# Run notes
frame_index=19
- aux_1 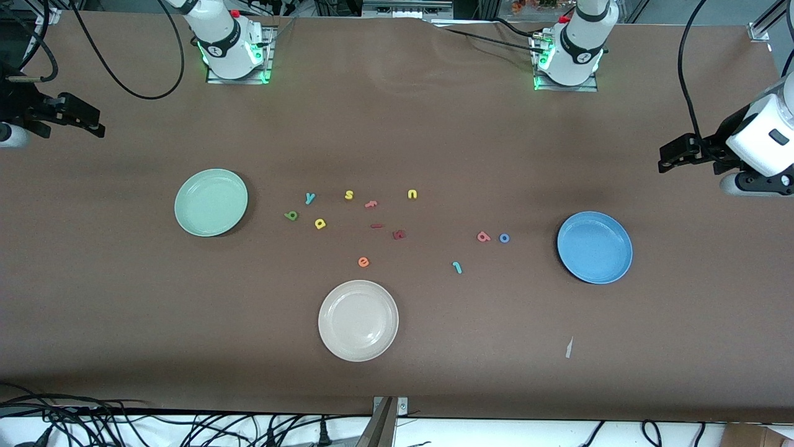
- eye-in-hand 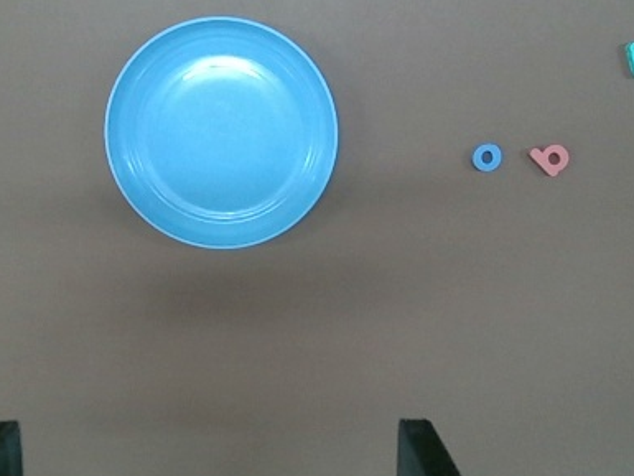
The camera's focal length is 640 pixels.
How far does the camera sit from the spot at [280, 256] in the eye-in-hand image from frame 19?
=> Maybe 58.8 centimetres.
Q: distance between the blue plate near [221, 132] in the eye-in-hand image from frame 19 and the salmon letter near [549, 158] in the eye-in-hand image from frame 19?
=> It's about 29.1 centimetres.
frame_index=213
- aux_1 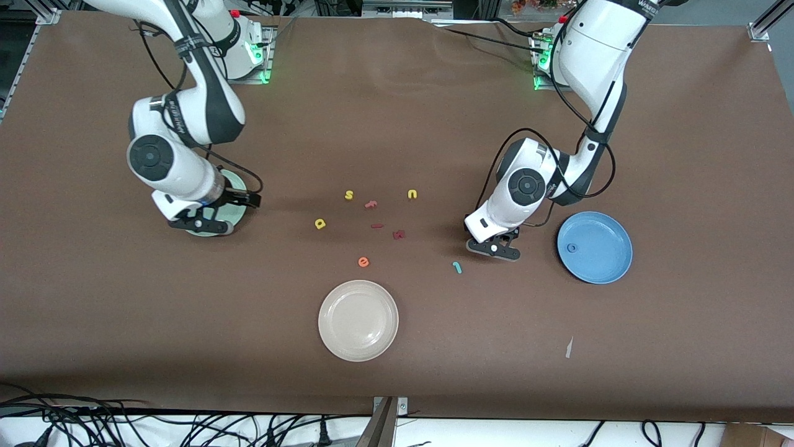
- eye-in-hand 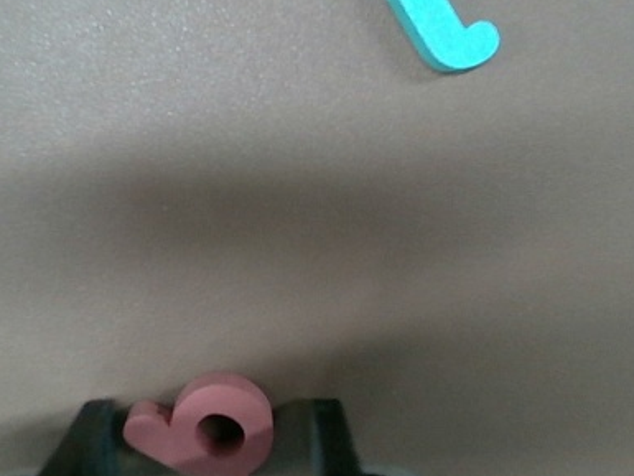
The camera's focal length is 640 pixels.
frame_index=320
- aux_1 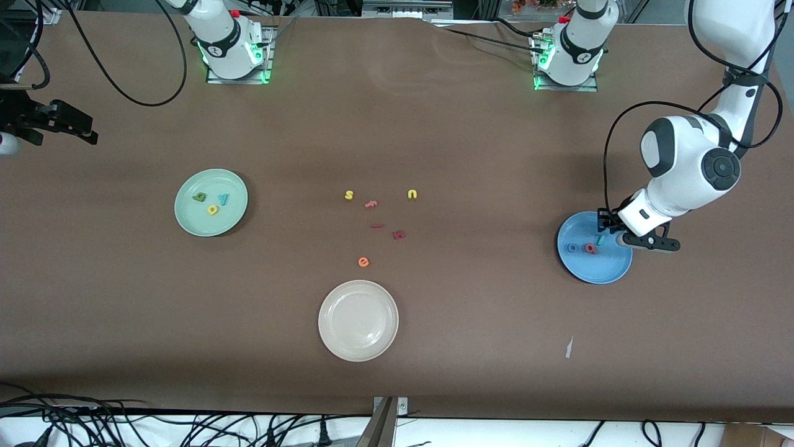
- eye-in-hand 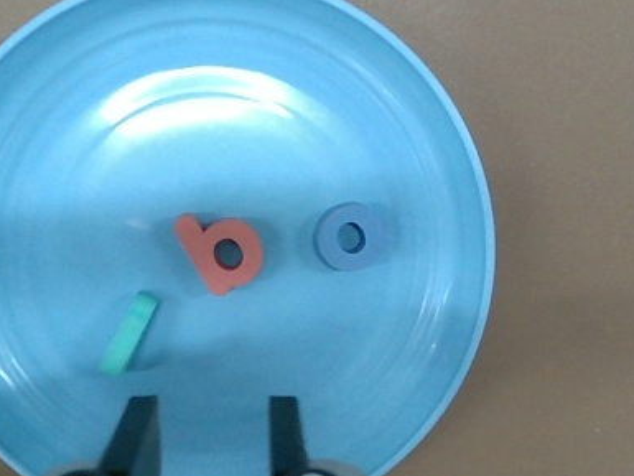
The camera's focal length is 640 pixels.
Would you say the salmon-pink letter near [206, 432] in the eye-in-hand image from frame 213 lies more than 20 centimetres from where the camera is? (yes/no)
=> No.
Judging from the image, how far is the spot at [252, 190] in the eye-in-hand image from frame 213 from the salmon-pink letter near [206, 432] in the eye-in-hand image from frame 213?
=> Around 6.0 centimetres, point to point.
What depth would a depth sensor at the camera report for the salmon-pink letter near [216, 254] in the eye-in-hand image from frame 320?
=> That's 23.2 centimetres.
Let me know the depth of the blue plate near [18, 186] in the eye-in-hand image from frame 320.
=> Somewhere near 21.4 centimetres.
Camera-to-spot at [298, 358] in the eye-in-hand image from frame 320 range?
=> Close to 24.4 centimetres.
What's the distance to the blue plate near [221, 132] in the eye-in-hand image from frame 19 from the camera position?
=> Close to 54.7 centimetres.
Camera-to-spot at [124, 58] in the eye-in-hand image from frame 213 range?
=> I'd estimate 13.8 centimetres.
